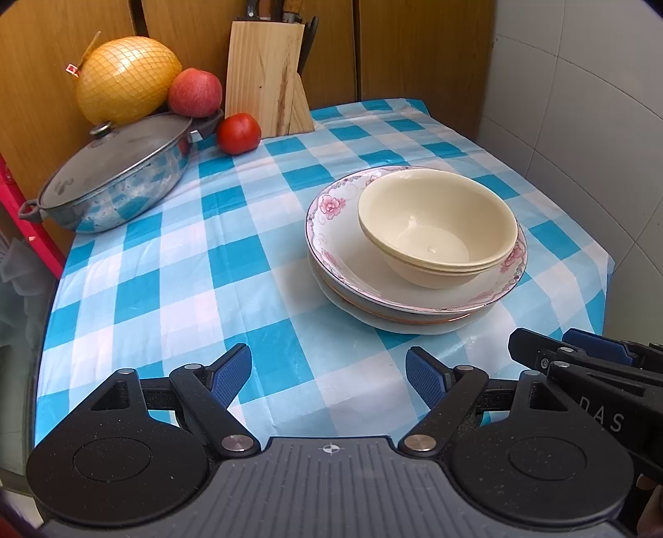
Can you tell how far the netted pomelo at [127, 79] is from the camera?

~27.7 cm.

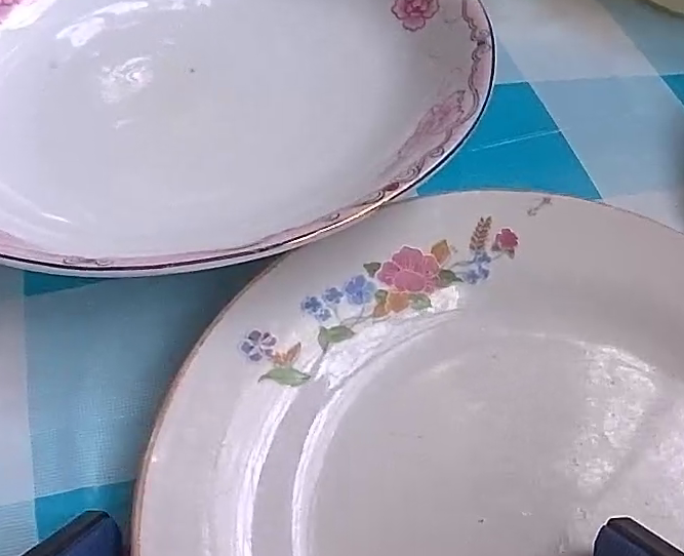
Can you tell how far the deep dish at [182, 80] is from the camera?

~23.3 cm.

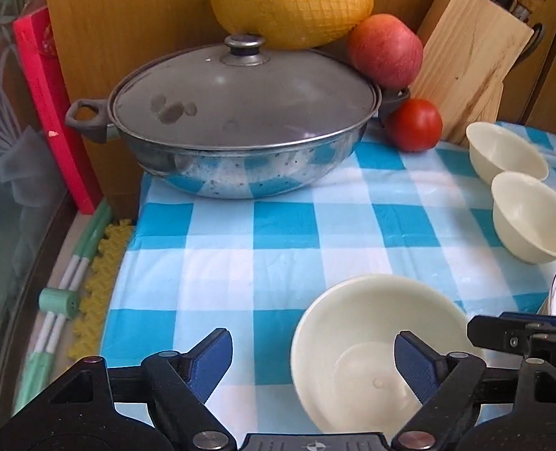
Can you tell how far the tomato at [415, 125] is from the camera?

~36.2 cm.

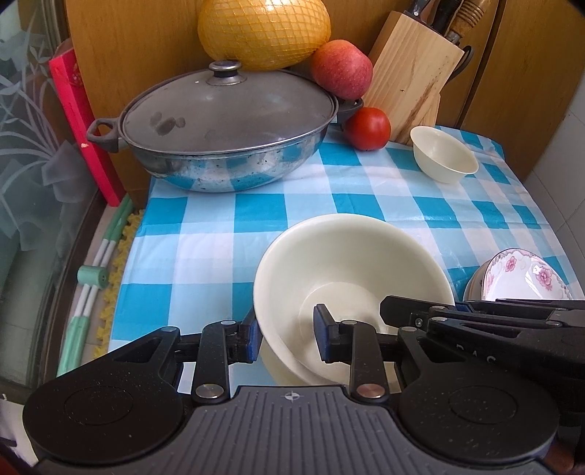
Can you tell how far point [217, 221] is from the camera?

~27.7 cm.

